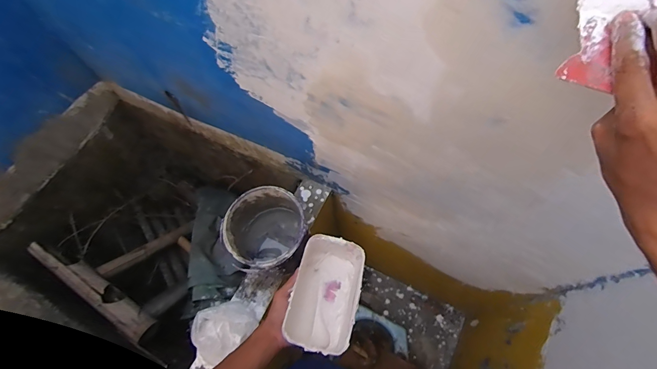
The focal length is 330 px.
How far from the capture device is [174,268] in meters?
1.336

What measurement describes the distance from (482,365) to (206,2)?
1288 mm

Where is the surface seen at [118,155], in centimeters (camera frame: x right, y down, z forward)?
(-82.0, -11.4, 130.3)

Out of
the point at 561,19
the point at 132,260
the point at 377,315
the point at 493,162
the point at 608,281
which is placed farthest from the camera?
the point at 377,315

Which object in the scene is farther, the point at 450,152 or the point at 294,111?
the point at 294,111

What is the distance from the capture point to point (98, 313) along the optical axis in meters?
0.957

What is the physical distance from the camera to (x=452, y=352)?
1463mm

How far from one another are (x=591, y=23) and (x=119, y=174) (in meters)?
1.498

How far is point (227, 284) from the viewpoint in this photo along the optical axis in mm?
1169

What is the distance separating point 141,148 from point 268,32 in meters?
1.083

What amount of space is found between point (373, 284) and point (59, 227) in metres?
1.270

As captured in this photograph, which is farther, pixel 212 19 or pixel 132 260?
pixel 132 260

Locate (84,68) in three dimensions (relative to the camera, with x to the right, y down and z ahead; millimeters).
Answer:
(-797, -378, 1093)

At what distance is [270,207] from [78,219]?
33.84 inches

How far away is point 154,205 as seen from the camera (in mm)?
1459

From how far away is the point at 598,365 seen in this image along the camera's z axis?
0.622 m

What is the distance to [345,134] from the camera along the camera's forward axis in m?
0.688

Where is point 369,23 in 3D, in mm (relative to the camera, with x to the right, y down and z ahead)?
(51, -201, 416)

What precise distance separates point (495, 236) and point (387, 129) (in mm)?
376

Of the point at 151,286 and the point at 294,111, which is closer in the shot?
the point at 294,111

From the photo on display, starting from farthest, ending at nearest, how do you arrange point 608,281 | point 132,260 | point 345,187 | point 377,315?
point 377,315 > point 132,260 > point 345,187 > point 608,281

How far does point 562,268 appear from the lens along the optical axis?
0.737 meters

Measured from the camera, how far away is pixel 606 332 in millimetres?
635
